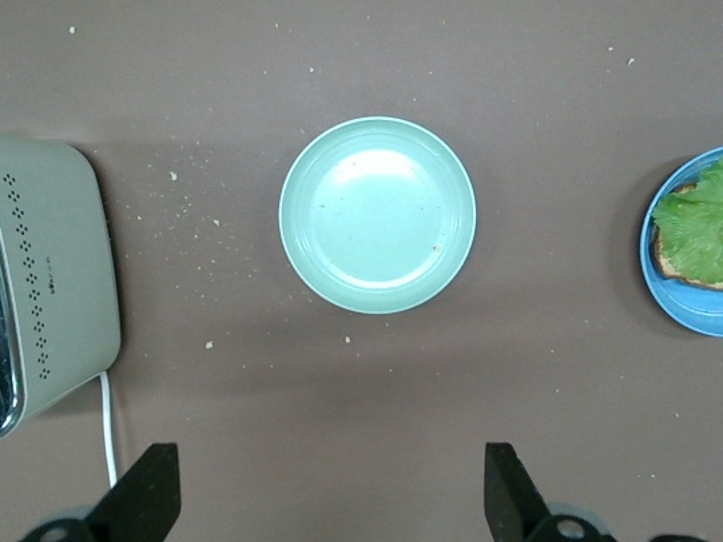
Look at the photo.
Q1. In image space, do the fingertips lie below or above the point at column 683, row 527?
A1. Above.

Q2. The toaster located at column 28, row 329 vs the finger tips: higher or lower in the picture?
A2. Higher.

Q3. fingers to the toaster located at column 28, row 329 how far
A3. 0.340 meters.

